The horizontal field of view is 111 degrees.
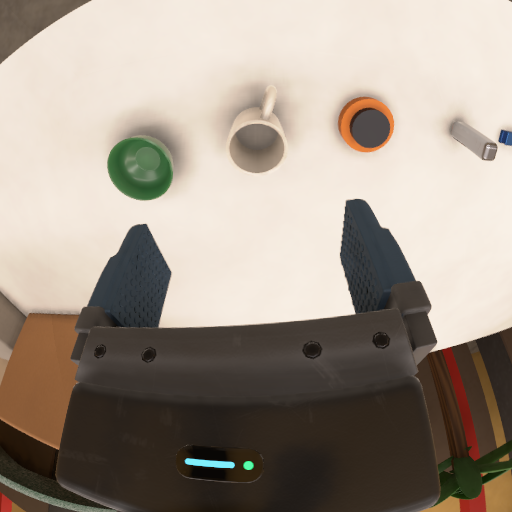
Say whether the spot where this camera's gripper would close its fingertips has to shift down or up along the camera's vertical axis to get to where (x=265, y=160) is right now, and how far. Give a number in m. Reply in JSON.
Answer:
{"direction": "up", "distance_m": 0.113}

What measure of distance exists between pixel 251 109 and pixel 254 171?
0.275ft

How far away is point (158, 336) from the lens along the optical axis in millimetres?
68

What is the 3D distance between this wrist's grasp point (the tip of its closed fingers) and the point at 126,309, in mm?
66

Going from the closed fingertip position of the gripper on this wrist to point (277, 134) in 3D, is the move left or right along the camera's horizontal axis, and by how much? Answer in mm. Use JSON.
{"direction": "right", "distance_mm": 33}

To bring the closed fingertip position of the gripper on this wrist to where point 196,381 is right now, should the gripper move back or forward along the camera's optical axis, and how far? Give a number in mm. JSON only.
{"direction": "back", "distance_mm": 73}

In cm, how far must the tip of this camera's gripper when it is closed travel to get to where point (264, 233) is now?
33.9

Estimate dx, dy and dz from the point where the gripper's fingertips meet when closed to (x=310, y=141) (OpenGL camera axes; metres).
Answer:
(0.081, 0.154, -0.213)

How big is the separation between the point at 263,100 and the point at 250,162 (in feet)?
0.27

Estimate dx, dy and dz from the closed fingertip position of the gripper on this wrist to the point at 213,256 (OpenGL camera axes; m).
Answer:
(-0.078, -0.009, -0.378)

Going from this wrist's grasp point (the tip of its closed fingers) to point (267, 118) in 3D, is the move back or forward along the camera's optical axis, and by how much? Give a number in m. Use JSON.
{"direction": "forward", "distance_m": 0.130}

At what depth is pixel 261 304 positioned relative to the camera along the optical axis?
62.6cm

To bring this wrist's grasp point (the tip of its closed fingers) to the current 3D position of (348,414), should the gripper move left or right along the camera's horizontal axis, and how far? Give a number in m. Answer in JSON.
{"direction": "right", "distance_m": 0.024}

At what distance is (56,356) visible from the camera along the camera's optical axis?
582mm

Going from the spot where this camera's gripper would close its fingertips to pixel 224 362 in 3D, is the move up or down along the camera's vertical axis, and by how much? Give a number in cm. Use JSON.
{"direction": "down", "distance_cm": 3.4}

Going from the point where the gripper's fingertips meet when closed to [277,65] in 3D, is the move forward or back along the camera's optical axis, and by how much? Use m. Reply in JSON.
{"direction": "forward", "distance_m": 0.137}

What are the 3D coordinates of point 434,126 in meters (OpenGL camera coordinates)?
(0.274, 0.199, -0.307)

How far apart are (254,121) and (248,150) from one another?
0.287 feet

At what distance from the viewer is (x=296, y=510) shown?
0.03m

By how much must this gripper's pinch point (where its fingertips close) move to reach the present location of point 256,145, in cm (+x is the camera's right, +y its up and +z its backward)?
(0.5, 14.5, -21.3)
